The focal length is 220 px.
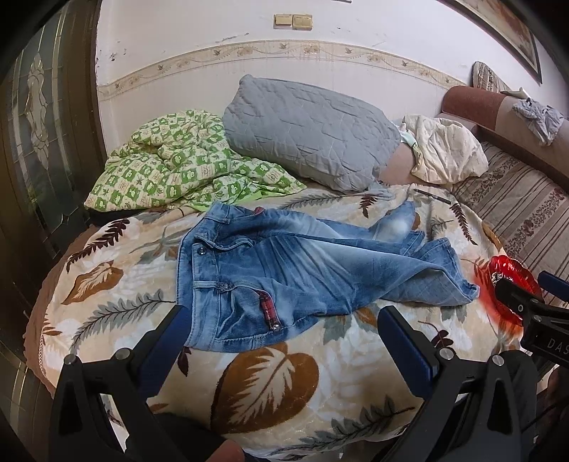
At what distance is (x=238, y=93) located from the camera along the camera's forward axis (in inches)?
26.11

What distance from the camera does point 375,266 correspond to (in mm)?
291

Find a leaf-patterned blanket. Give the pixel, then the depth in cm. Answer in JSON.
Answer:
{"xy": [270, 377], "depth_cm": 23.1}

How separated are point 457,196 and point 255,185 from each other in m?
0.757

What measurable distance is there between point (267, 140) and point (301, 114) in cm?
14.4

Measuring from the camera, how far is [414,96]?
2.547 ft

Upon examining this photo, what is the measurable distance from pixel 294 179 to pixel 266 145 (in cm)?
13.6

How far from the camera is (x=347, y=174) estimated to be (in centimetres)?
58.6

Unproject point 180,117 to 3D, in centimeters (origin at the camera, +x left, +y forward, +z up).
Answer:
(37.9, 64.0, 46.8)

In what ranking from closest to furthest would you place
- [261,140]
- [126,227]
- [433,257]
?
[433,257] → [126,227] → [261,140]

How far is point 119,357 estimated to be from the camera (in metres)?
0.060

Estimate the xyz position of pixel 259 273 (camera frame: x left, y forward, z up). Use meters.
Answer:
(0.038, 0.346, -0.045)

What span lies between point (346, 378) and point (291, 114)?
69.3 centimetres

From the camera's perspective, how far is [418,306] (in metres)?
0.299

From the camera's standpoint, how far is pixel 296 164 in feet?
2.027

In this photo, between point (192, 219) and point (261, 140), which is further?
point (261, 140)

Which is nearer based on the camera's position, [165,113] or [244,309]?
[244,309]

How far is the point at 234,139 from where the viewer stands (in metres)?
0.630
